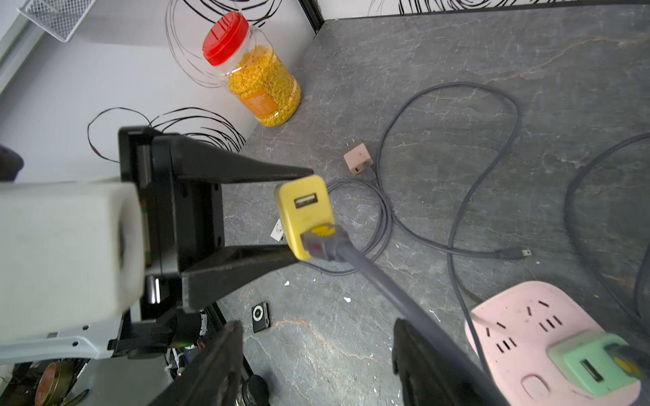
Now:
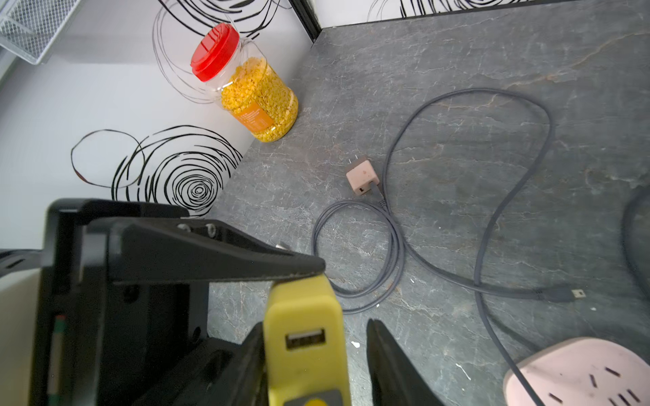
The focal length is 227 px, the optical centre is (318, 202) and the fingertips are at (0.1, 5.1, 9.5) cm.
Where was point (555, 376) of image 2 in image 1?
[502, 309]
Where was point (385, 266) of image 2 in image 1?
[375, 234]
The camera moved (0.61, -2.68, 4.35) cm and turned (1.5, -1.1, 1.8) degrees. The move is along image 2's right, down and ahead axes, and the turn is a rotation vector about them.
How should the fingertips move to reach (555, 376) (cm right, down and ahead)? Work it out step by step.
In image 1: (502, 309)
Lens distortion: small
Corrected for the turn = (502, 309) rotated by (-1.5, 1.1, -1.8) degrees = (515, 312)
Shift in y = 312 - 376 = -64 px
Pixels from centre = 312 - 202 = 110 px
Depth = (focal length * move down - pixels from centre * move ahead) / shift = (227 * (-2.68) - 110 * 4.35) / (-64) = (-608.36 - 478.5) / (-64) = -1086.86 / (-64) = 17.0 cm
Right of the camera ~ 17.7 cm
Down from the camera ~ 12.2 cm
From the fingertips = (right, down, depth) - fingertips = (17.7, 12.2, 17.0) - (0.1, 5.1, 9.5) = (17.6, 7.1, 7.5) cm
Is that point where the fingertips would close? no
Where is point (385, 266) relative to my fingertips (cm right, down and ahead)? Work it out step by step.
In image 1: (375, 234)
Lens distortion: small, but non-square pixels can throw off triangulation
Depth ~ 29.8 cm
Right of the camera ~ 8.8 cm
Down from the camera ~ 7.8 cm
From the fingertips = (right, down, depth) - fingertips = (8.8, 7.8, 29.8) - (0.1, 5.1, 9.5) = (8.7, 2.7, 20.3) cm
Is that point where the fingertips would close? no
